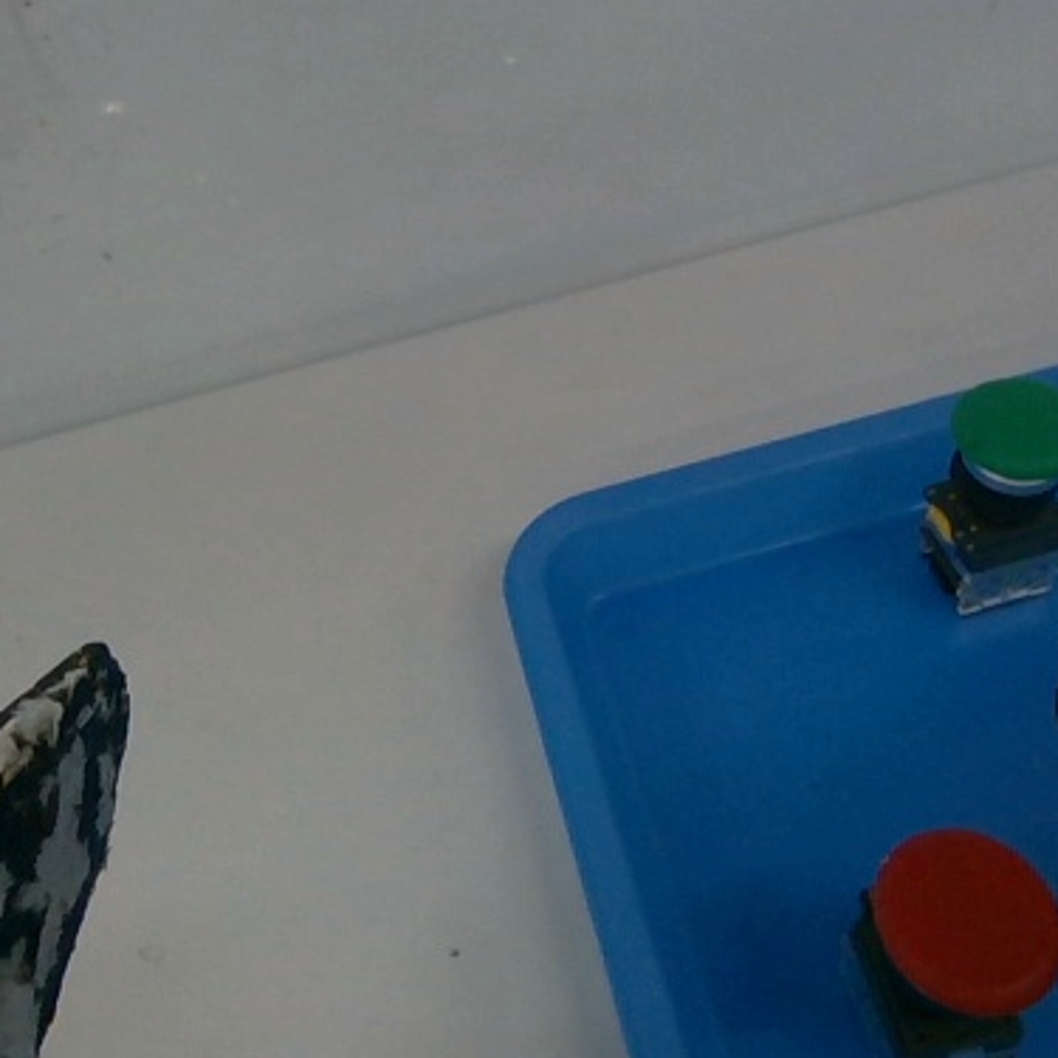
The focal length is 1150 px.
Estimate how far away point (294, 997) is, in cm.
32.8
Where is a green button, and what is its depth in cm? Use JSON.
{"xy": [1019, 430], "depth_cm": 33.2}
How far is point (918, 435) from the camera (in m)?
0.397
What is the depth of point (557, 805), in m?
0.355
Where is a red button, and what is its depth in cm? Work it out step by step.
Position in the image: (963, 909)
Opposite edges: (909, 983), (1029, 863)
Size in the image = √((1029 − 909)² + (983 − 863)²) = 170 px
Physical size ≈ 3.7 cm
Depth = focal length × physical size / size in the image = 1150 × 3.7 / 170 = 25.0 cm
